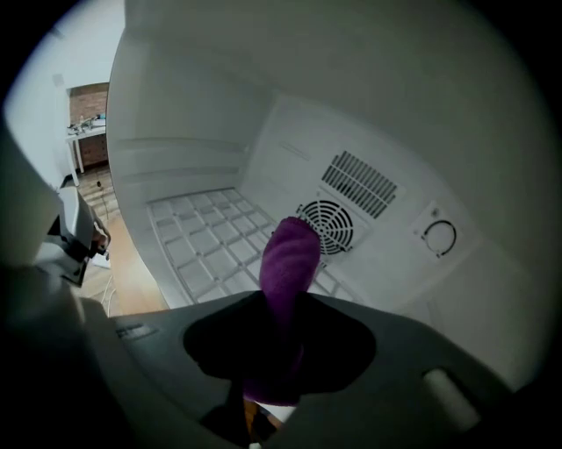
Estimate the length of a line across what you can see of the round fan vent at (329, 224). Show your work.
Physical span ≈ 8.1 cm
Endpoints: (315, 201), (346, 251)
Span in pixels = √((346 − 315)² + (251 − 201)²) = 59 px
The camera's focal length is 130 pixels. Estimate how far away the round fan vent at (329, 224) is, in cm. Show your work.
Depth = focal length × physical span / span in pixels = 130 × 8.1 / 59 = 17.8 cm
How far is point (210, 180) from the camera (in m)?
0.194
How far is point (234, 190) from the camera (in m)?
0.243
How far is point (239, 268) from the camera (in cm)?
13.9
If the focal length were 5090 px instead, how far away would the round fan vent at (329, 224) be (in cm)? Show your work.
Depth = focal length × physical span / span in pixels = 5090 × 8.1 / 59 = 698.8 cm
